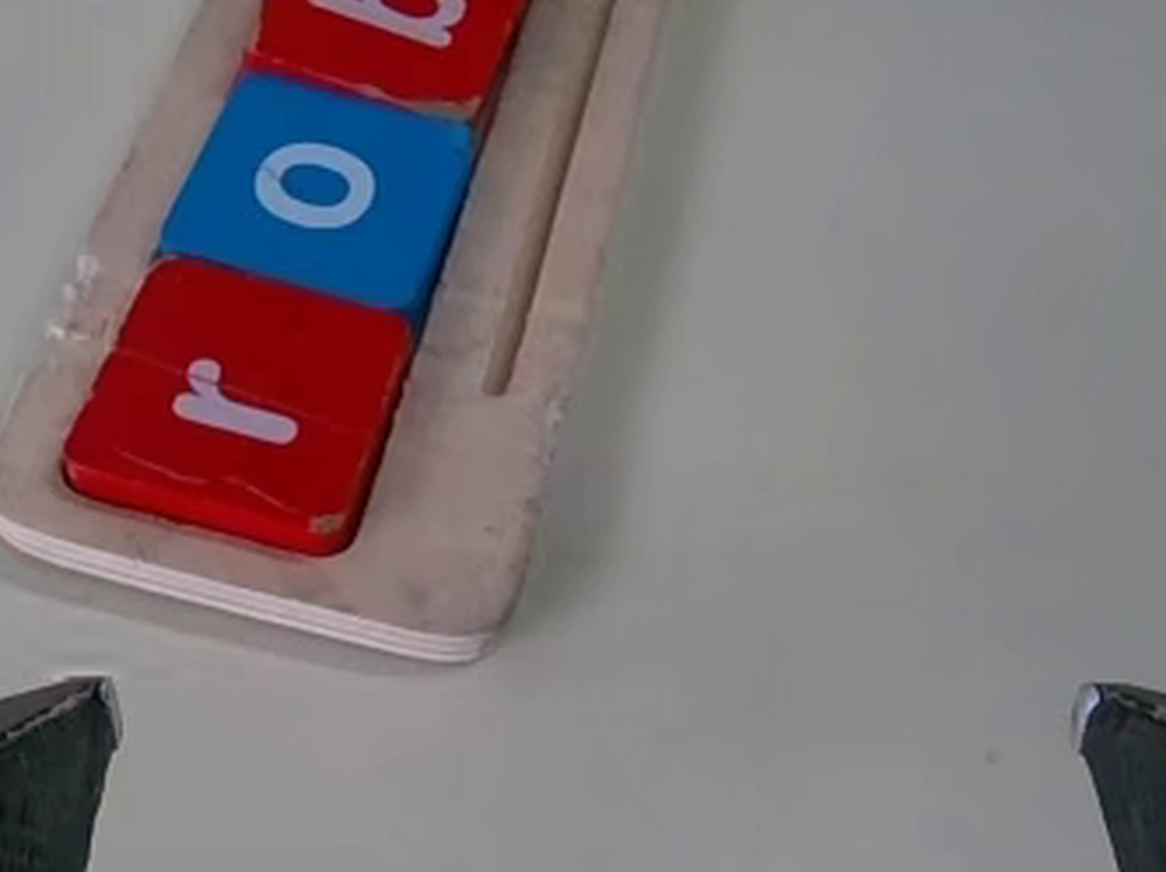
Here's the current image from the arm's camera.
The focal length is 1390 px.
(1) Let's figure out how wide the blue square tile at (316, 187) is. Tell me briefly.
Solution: Maybe 31 mm.
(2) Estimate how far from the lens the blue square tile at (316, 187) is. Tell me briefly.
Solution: 164 mm.
